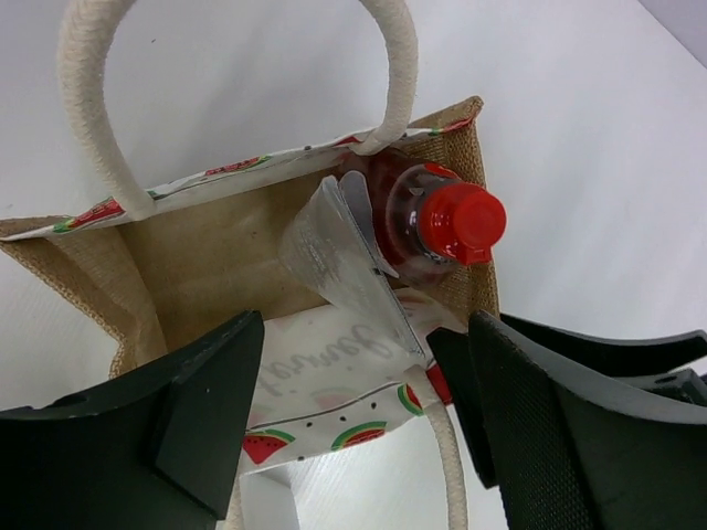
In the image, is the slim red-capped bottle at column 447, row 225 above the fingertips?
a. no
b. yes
b
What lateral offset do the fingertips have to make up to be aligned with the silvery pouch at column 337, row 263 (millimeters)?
10 mm to the left.
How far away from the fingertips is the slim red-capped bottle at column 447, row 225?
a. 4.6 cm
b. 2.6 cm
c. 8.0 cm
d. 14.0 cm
a
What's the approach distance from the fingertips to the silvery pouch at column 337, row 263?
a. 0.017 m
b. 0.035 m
b
